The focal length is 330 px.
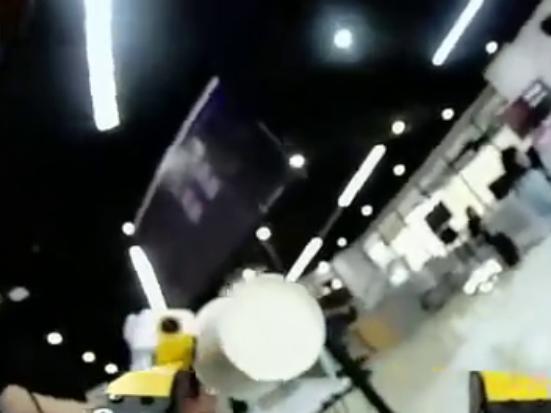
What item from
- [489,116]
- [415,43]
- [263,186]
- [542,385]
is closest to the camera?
[542,385]

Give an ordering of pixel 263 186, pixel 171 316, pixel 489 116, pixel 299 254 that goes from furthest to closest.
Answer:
pixel 299 254
pixel 489 116
pixel 263 186
pixel 171 316

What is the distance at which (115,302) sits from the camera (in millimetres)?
3902

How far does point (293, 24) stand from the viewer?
2.46 metres

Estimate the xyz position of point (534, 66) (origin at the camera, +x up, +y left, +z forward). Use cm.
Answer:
(204.7, -345.4, 326.1)

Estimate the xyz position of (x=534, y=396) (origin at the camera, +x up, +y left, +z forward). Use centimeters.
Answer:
(-5.5, -7.3, 6.2)

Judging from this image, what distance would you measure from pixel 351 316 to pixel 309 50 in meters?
4.02

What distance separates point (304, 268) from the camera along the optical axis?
5919mm

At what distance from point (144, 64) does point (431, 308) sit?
4.78m

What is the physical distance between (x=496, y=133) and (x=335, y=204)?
285.0 cm

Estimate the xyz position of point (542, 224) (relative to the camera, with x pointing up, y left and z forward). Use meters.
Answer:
(-0.095, -1.750, 1.685)

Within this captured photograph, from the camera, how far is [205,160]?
31.07 inches

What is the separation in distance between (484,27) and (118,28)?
4.31 m

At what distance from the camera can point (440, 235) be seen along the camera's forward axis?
4.32m

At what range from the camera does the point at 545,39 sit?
295.1 cm

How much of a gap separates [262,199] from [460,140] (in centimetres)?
519.9

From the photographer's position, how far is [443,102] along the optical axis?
14.321ft

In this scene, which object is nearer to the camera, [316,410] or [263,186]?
[316,410]

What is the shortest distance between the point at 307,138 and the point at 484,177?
2.94 metres

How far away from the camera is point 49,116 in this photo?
191.5 centimetres

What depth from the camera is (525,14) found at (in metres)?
3.07

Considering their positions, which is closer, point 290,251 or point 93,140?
point 93,140

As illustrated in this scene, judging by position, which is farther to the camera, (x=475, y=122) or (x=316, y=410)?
(x=475, y=122)
